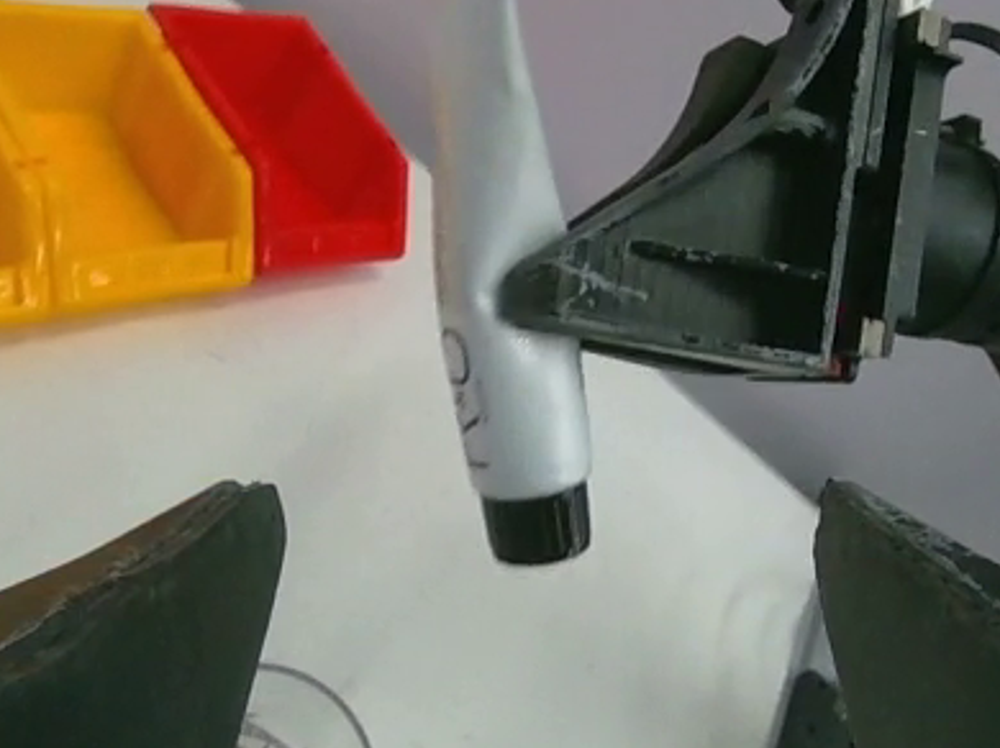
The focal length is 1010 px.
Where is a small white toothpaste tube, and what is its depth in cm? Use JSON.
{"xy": [519, 380], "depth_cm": 24.4}
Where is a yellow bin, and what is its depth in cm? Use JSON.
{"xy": [142, 175], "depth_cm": 63.7}
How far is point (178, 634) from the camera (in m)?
0.11
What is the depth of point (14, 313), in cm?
49.8
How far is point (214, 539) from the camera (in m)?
0.12
